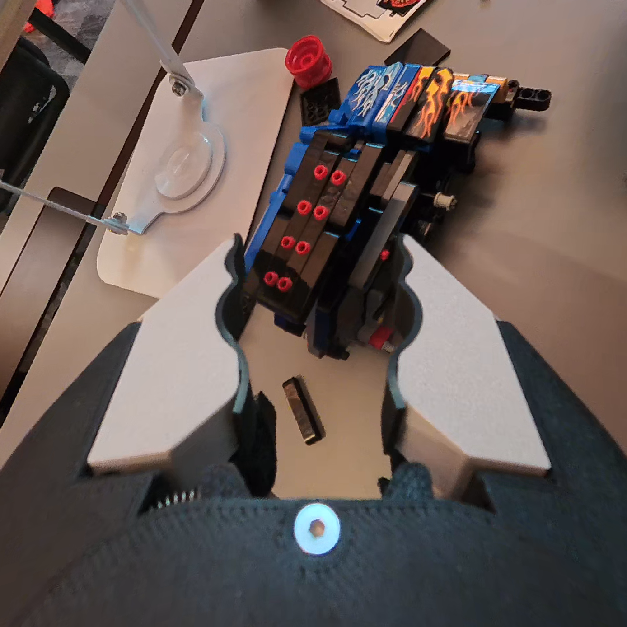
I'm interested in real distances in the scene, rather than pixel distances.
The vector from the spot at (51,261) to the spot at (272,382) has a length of 12 inches.
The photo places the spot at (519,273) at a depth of 7 inches.
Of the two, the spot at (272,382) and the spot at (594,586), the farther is the spot at (272,382).
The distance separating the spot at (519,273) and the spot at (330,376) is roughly 5 inches.
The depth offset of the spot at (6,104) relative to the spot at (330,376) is 30 inches.
